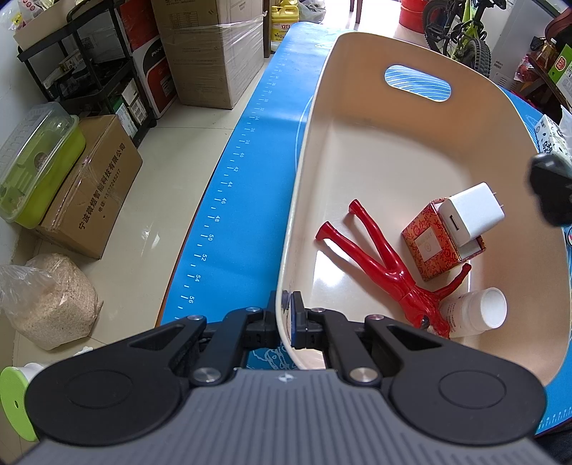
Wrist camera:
Seen from the camera, point [135, 36] lies at a depth of 57.5 cm.
Seen from the camera, point [87, 192] lies at a depth of 57.1 cm.
Seen from the camera, point [210, 313] lies at a depth of 20.7 cm.
Seen from the camera, point [282, 167] lies at a depth of 27.0 cm.
Seen from the camera, point [328, 141] lies at a depth of 27.6 cm.
Seen from the camera, point [289, 11] lies at a depth of 100.9 cm.
